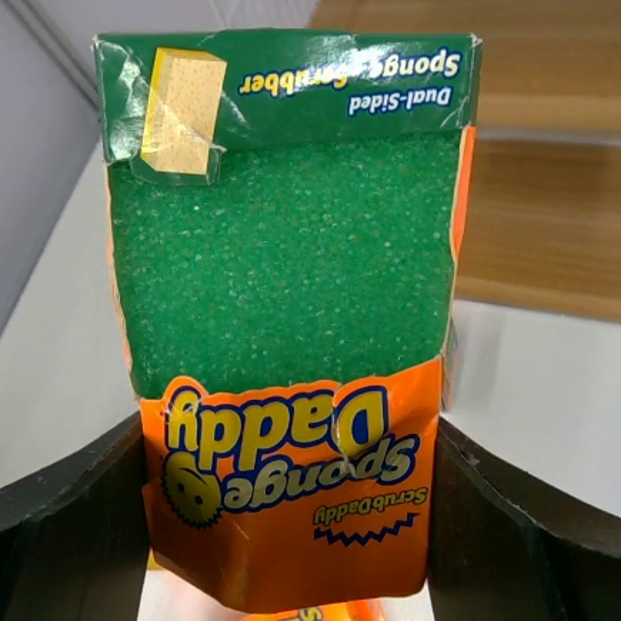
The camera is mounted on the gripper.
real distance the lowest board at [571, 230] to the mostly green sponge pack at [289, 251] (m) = 0.514
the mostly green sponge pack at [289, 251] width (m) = 0.064
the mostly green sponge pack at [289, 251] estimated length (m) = 0.117
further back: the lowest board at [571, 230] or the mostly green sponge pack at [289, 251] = lowest board
